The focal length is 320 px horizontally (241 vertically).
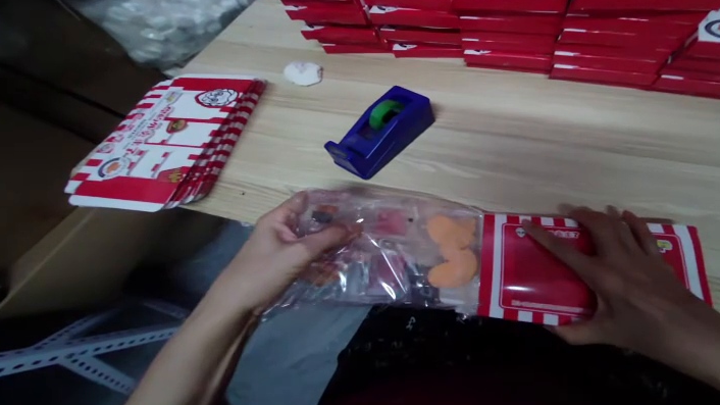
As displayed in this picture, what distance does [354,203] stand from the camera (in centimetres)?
36.6

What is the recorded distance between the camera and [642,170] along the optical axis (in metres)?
0.31

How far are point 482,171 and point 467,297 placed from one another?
183 millimetres

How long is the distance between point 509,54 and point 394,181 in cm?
28.8

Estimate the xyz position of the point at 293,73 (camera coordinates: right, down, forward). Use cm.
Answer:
(-11.0, -28.2, 52.5)

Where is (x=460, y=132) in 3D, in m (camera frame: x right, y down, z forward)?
(0.132, -0.120, 0.397)

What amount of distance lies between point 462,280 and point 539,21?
15.88 inches

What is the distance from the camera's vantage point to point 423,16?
0.38 m

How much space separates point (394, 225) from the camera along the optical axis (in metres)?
0.34

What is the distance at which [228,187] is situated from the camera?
48.9 centimetres

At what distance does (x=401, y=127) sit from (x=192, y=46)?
760mm

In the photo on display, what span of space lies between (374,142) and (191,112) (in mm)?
283

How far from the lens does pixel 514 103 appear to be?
15.34 inches

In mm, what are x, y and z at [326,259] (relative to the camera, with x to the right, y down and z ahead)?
(-26, 67, 331)

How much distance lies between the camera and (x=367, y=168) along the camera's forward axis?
40.8 centimetres

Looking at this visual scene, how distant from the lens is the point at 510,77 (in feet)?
1.36

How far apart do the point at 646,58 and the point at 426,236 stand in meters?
0.38

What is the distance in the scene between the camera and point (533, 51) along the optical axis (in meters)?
0.36
